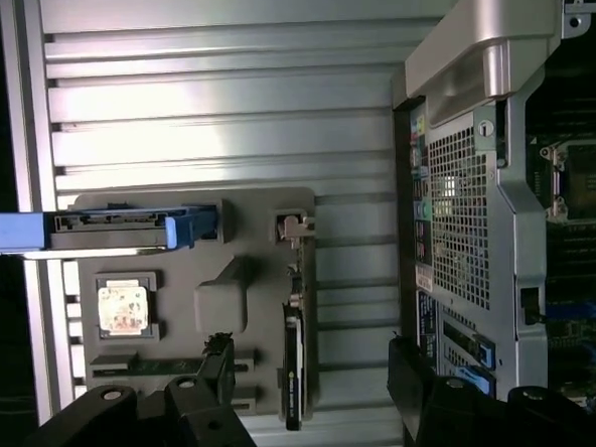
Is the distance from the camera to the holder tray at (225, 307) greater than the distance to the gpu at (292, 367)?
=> No
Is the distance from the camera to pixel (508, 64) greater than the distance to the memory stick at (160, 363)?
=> No
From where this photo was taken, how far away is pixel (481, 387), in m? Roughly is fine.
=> 0.24m
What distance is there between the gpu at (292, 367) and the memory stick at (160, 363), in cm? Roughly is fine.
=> 14cm
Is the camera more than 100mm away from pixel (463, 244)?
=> Yes
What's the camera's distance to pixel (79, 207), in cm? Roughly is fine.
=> 35cm
